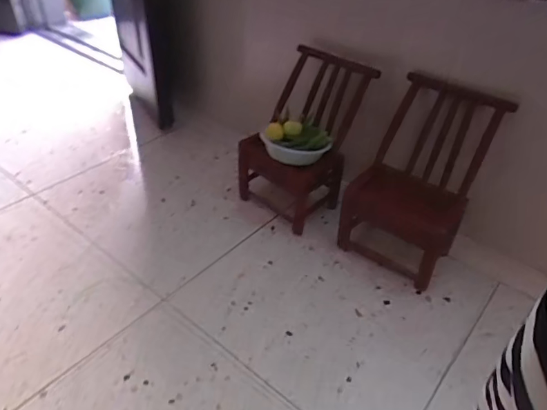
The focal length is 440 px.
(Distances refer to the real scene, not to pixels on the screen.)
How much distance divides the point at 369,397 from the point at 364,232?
619mm

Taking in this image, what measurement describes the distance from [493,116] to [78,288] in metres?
1.583

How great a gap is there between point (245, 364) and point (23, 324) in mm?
752

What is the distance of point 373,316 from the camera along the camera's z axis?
1.547 metres

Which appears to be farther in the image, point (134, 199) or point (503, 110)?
point (134, 199)

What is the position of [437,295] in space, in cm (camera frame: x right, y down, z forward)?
(60.1, 33.0, 162.7)

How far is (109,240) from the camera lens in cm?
179.3

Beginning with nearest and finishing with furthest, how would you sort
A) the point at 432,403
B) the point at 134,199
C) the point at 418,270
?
the point at 432,403 → the point at 418,270 → the point at 134,199

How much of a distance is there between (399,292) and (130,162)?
1.485 m

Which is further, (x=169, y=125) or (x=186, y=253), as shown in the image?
(x=169, y=125)

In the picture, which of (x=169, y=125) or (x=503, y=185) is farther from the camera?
(x=169, y=125)

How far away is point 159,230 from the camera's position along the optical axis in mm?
1910

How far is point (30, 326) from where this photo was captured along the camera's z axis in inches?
57.97

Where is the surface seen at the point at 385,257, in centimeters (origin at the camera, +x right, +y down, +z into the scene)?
(43.6, 20.3, 172.5)

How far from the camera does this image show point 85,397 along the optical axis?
1.274 m

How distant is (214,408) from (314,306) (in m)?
0.489

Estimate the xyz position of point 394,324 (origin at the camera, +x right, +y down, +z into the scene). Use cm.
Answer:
(41.7, 41.2, 153.6)

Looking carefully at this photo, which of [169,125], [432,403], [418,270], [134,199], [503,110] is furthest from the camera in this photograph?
[169,125]

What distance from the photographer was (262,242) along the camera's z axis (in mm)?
1813

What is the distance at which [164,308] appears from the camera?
1.503 meters

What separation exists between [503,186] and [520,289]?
1.295ft

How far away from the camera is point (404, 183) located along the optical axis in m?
1.694

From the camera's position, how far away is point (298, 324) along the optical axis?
152.0 cm
